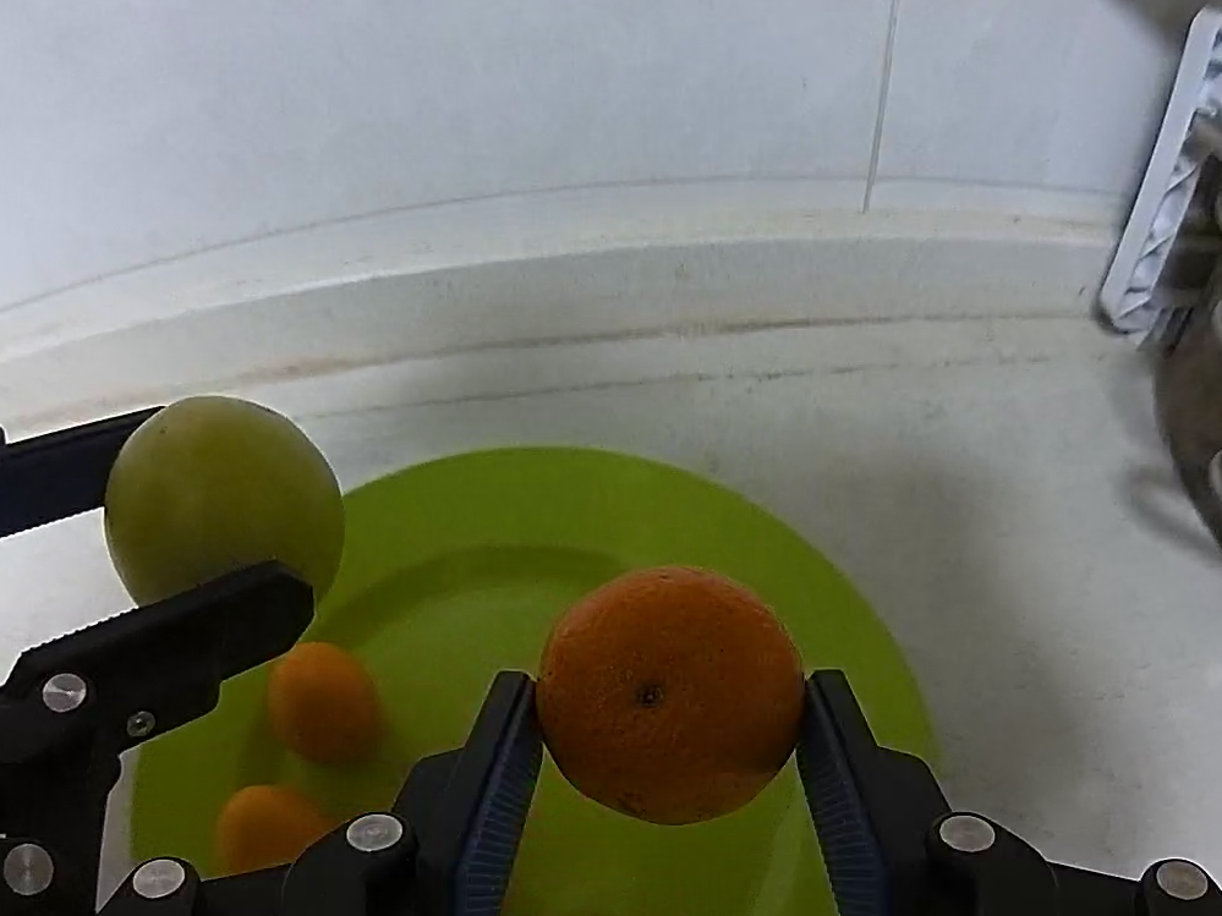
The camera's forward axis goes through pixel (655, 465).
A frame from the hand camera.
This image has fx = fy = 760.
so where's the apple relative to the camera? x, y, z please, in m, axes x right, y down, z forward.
(-0.075, 0.002, 0.112)
